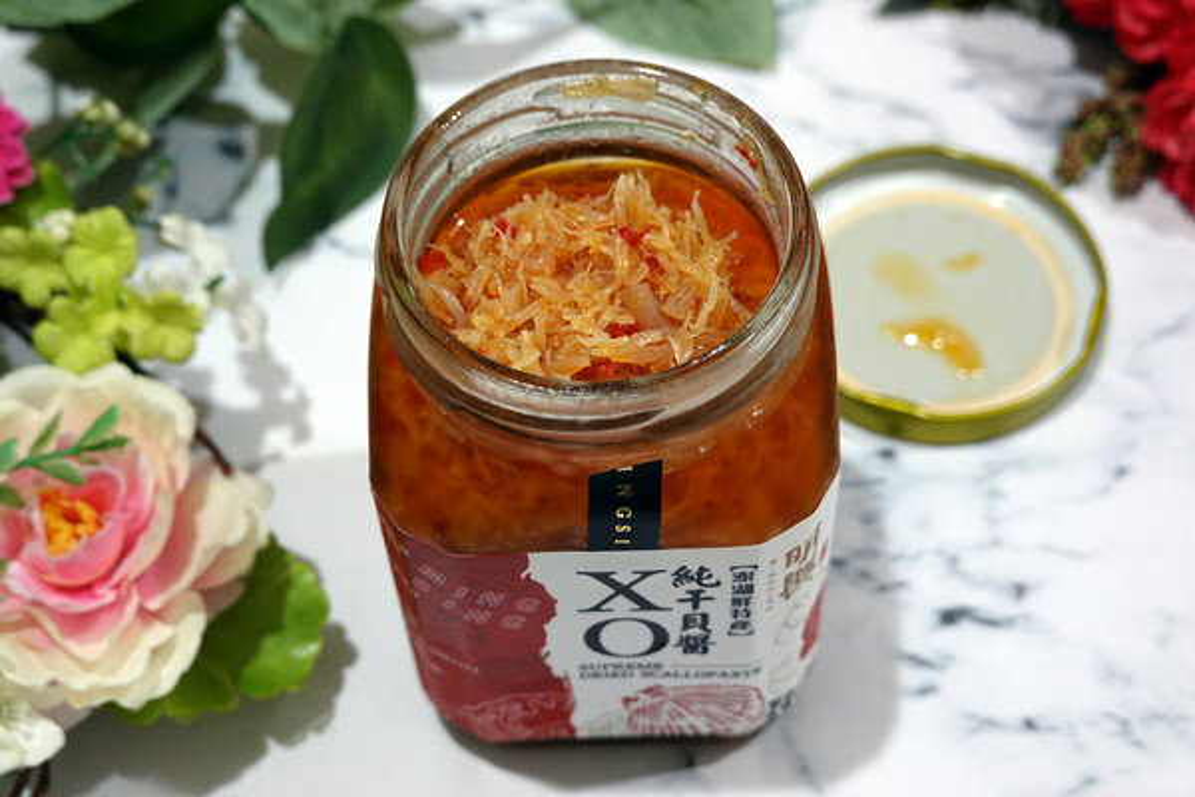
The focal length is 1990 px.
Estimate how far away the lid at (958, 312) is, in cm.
41.2
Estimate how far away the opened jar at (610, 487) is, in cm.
33.7
